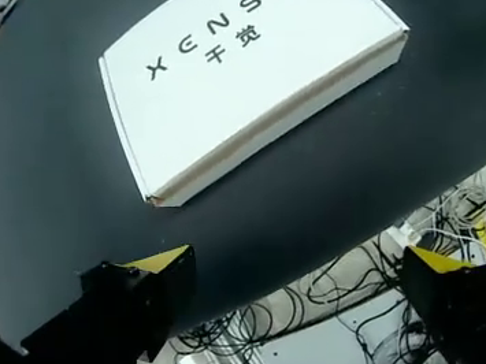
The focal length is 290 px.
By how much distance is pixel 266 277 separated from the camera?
195mm

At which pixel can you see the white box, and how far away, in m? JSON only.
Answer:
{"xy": [252, 61], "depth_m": 0.167}

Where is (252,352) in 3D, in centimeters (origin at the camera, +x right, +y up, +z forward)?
(0.7, -58.4, 86.6)

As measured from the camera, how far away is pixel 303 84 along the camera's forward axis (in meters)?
0.15

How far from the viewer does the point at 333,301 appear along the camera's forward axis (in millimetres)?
813

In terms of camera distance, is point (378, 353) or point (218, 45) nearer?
point (218, 45)

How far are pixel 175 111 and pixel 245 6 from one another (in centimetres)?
8.8

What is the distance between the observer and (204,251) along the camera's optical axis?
0.21 m

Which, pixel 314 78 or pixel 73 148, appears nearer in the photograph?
pixel 314 78

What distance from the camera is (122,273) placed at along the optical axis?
0.09 metres

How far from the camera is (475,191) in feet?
2.32

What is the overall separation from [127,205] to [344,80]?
19.8cm

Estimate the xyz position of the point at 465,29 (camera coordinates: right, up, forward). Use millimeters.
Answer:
(183, 128, 164)

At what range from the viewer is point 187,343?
950mm

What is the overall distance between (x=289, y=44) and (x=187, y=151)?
0.09 meters

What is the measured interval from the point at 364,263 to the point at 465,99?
2.421 ft

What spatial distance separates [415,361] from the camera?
0.66m
